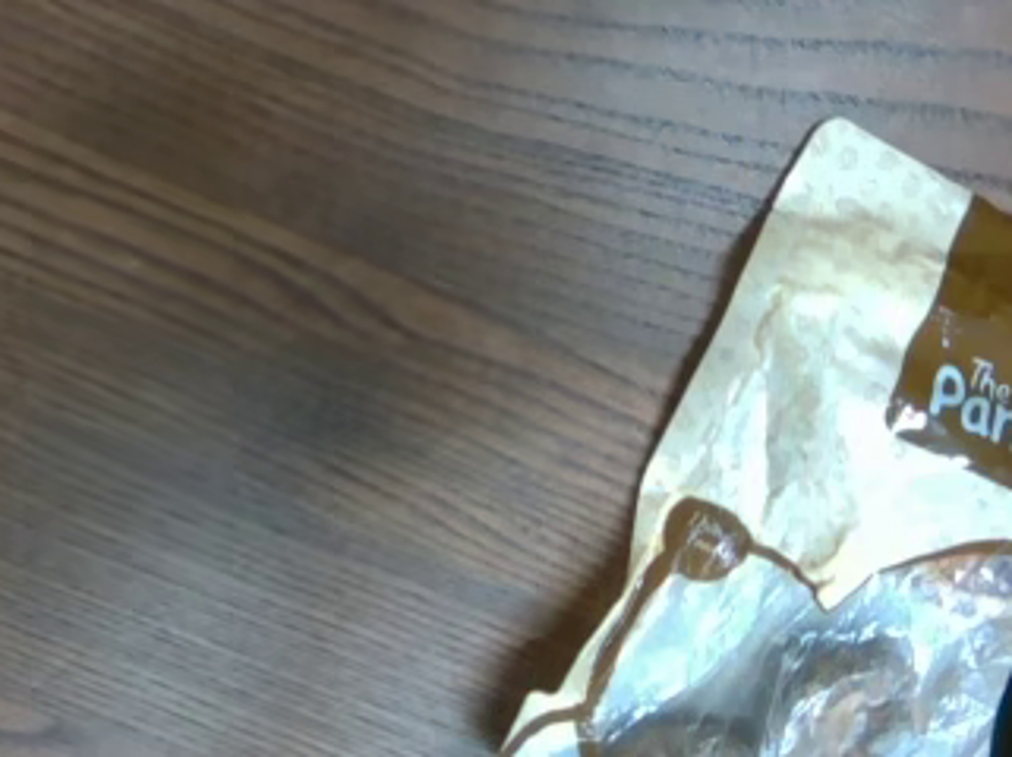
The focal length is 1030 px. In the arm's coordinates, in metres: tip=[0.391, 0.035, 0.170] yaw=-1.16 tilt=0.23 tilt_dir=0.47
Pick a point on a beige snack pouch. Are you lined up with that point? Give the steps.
Beige snack pouch: at (985, 440)
Where the gripper would land: (449, 330)
Gap right in the picture ≈ 0.128 m
Gap up in the picture ≈ -0.020 m
Picture right, in the arm's axes = (cos(yaw), sin(yaw)) = (cos(-1.16), sin(-1.16)) = (0.399, -0.917)
Picture up, in the arm's axes = (-sin(yaw), cos(yaw)) = (0.917, 0.399)
Move = gap right * picture right + gap up * picture up = 0.128 * (0.399, -0.917) + (-0.020) * (0.917, 0.399) = (0.033, -0.125) m
Goal = tip + move = (0.391, 0.035) + (0.033, -0.125) = (0.424, -0.090) m
Length of the move = sqrt(0.033^2 + (-0.125)^2) = 0.129 m
Lined up (within 0.02 m)? 0.129 >= 0.02, so no
